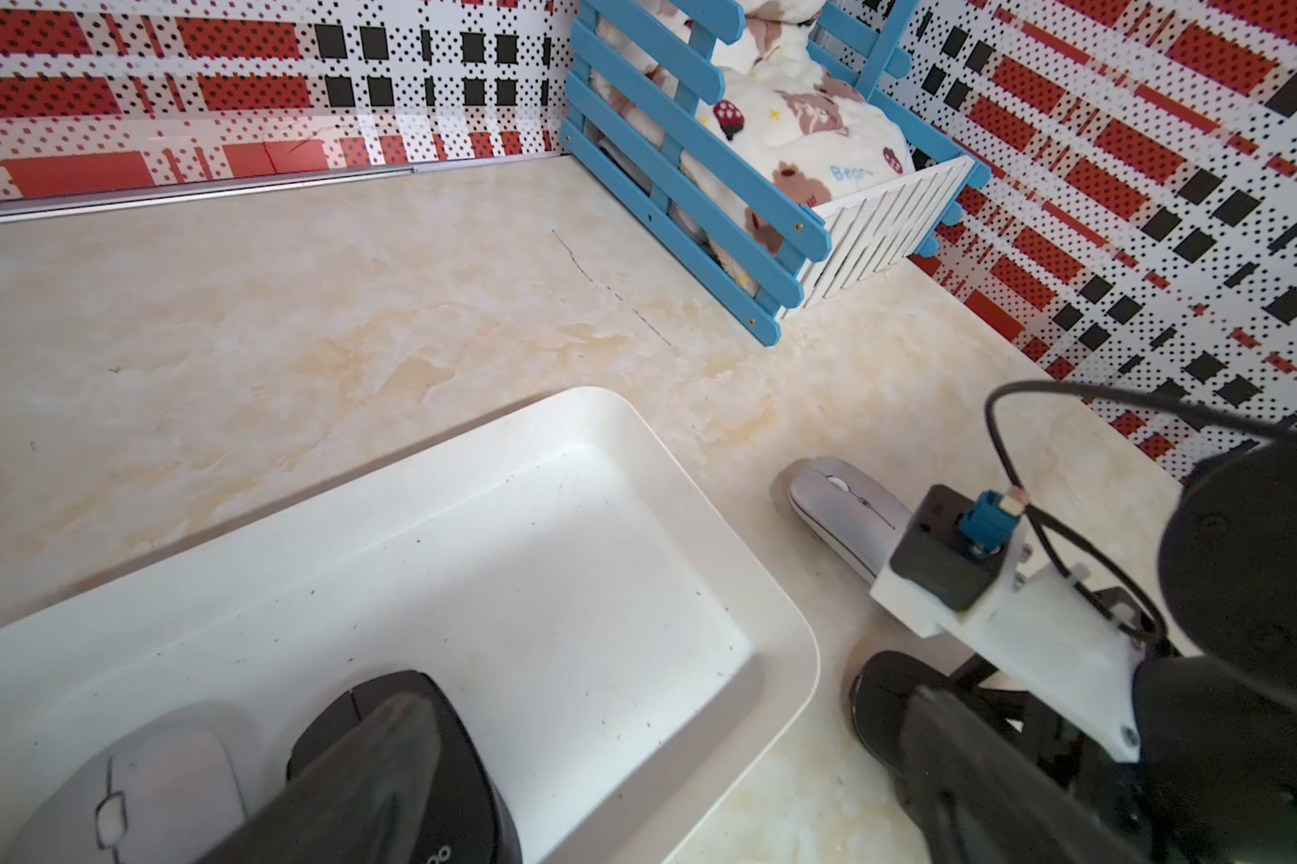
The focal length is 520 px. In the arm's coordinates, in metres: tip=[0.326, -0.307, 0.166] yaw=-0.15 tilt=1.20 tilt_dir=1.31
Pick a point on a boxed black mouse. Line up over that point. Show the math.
Boxed black mouse: pixel (478, 775)
Spot straight below the gripper: (565, 829)
Error right in the image ≈ -0.036 m
Error up in the image ≈ 0.011 m
Image right, in the arm's axes = (cos(yaw), sin(yaw)) = (cos(-0.15), sin(-0.15)) = (0.989, -0.149)
Image up, in the arm's axes = (-sin(yaw), cos(yaw)) = (0.149, 0.989)
Move = error right × image right + error up × image up = -0.036 × (0.989, -0.149) + 0.011 × (0.149, 0.989) = (-0.034, 0.016) m
Goal = tip + move = (0.326, -0.307) + (-0.034, 0.016) = (0.292, -0.291) m
Distance to move = √((-0.034)² + 0.016²) = 0.038 m
Already lined up (within 0.02 m)? 0.038 ≥ 0.02, so no
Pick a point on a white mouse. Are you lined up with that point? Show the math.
White mouse: pixel (134, 801)
Spot straight below the gripper: (565, 829)
Error right in the image ≈ -0.141 m
Error up in the image ≈ 0.002 m
Image right, in the arm's axes = (cos(yaw), sin(yaw)) = (cos(-0.15), sin(-0.15)) = (0.989, -0.149)
Image up, in the arm's axes = (-sin(yaw), cos(yaw)) = (0.149, 0.989)
Move = error right × image right + error up × image up = -0.141 × (0.989, -0.149) + 0.002 × (0.149, 0.989) = (-0.139, 0.023) m
Goal = tip + move = (0.326, -0.307) + (-0.139, 0.023) = (0.187, -0.284) m
Distance to move = √((-0.139)² + 0.023²) = 0.141 m
Lined up (within 0.02 m)? 0.141 ≥ 0.02, so no
